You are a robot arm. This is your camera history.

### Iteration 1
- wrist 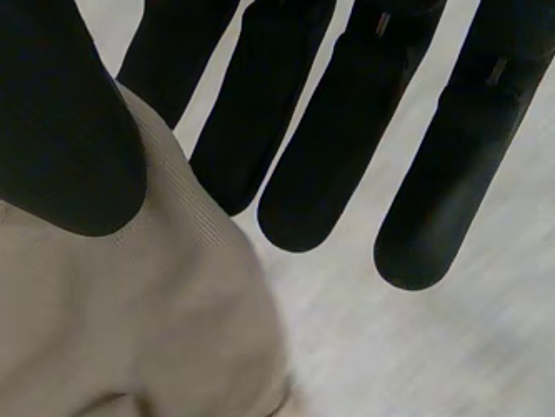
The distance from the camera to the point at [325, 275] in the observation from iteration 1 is 585 millimetres.

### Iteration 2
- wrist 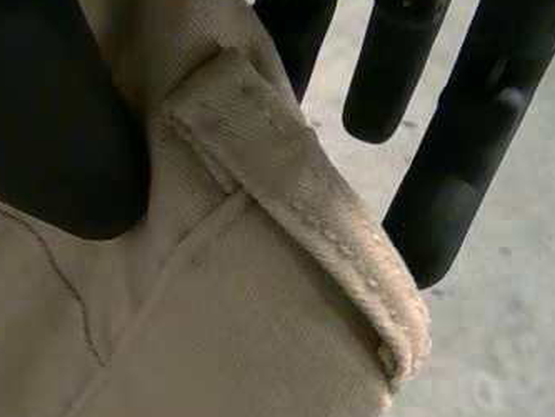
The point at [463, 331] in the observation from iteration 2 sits 767 millimetres from the camera.
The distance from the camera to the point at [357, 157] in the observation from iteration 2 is 775 millimetres.
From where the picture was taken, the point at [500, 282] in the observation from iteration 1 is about 553 millimetres away.
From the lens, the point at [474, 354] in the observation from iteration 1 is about 556 millimetres away.
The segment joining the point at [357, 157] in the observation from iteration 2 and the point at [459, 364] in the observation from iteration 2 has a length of 260 millimetres.
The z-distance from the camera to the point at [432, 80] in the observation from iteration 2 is 877 millimetres.
